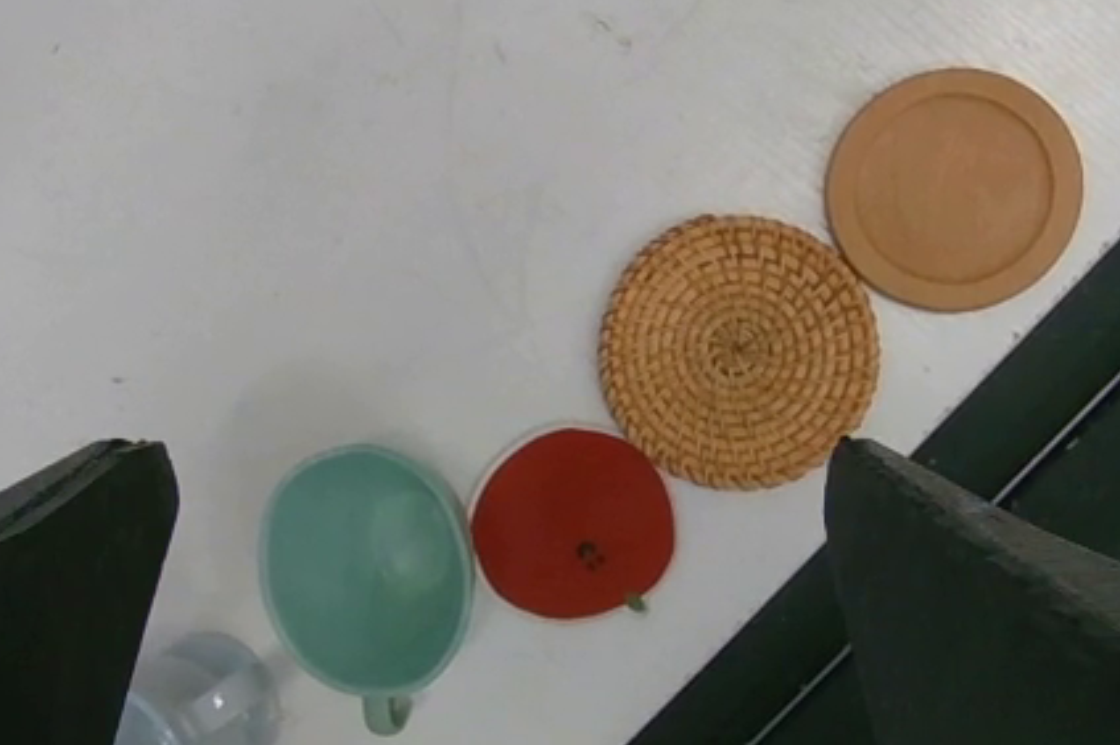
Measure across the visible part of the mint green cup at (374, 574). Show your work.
Actual size: about 9.3 cm
Edges: (281, 486), (455, 652)
Size in pixels = sqrt((455 - 281)^2 + (652 - 486)^2) = 240 px
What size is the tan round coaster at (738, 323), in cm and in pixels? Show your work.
Actual size: about 10.7 cm
Edges: (600, 352), (878, 352)
Size in pixels = 878 - 600 = 278 px
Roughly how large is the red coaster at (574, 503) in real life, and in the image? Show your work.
Actual size: about 8.4 cm
Edges: (471, 524), (672, 524)
Size in pixels = 672 - 471 = 201 px
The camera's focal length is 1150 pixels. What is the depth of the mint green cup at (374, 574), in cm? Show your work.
Depth = focal length * actual size / size in pixels = 1150 * 9.3 / 240 = 44.6 cm
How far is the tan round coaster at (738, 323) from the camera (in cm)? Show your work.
Depth = focal length * actual size / size in pixels = 1150 * 10.7 / 278 = 44.3 cm
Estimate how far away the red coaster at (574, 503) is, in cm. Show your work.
Depth = focal length * actual size / size in pixels = 1150 * 8.4 / 201 = 48.1 cm
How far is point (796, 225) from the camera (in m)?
0.447
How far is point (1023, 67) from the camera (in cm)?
42.4
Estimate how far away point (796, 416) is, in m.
0.444
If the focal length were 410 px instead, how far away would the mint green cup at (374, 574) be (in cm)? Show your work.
Depth = focal length * actual size / size in pixels = 410 * 9.3 / 240 = 15.9 cm
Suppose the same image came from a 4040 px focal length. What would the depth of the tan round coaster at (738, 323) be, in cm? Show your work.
Depth = focal length * actual size / size in pixels = 4040 * 10.7 / 278 = 155.5 cm
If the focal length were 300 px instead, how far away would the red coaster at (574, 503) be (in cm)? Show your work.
Depth = focal length * actual size / size in pixels = 300 * 8.4 / 201 = 12.5 cm
